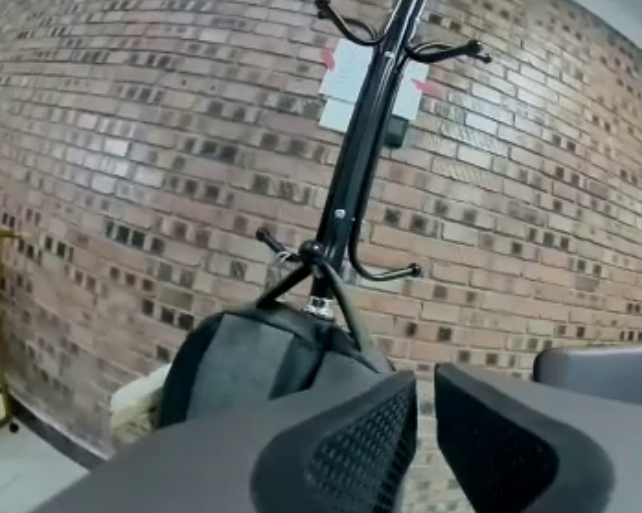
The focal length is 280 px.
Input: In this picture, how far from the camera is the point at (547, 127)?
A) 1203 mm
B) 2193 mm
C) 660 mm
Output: C
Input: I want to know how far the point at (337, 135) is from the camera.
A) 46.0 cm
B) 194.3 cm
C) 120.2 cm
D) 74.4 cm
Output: D
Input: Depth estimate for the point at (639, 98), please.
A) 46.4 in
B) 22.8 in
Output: B
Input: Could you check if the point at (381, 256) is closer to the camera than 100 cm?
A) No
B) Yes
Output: B
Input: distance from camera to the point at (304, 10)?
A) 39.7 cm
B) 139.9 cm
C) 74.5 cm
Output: C
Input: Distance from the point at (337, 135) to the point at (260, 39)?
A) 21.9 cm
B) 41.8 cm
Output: B
